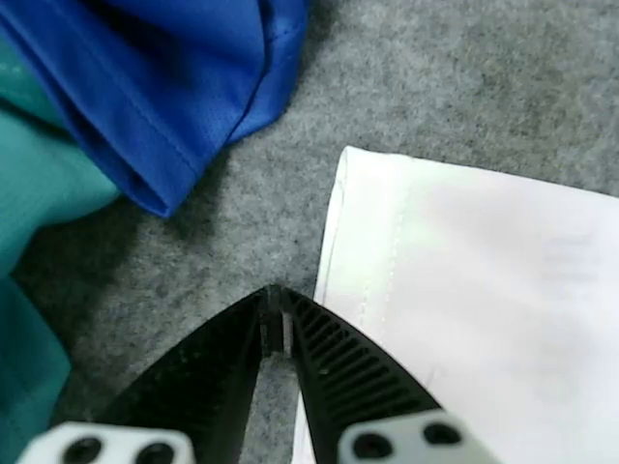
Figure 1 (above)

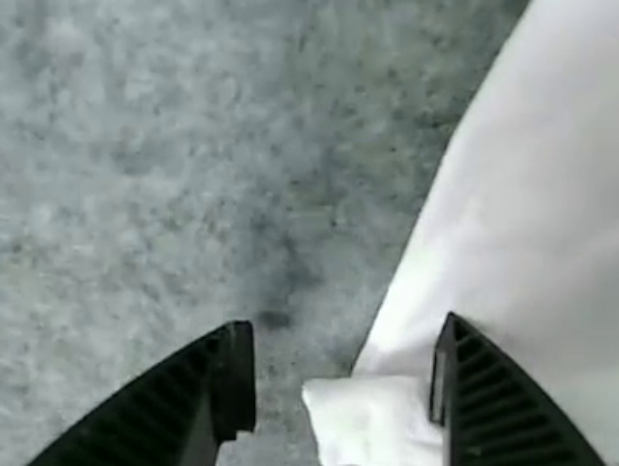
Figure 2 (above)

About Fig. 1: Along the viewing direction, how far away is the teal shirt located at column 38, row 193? 9.9 cm
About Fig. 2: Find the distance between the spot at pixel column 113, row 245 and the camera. 12.2 cm
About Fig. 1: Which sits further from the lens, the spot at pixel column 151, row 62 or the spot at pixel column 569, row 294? the spot at pixel column 569, row 294
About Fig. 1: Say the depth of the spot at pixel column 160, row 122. 10.8 cm
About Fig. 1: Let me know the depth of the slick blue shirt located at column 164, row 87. 11.6 cm
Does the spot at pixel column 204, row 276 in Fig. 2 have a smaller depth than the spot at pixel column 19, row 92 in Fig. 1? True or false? false
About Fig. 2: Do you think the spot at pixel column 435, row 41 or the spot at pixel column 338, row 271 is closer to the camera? the spot at pixel column 435, row 41
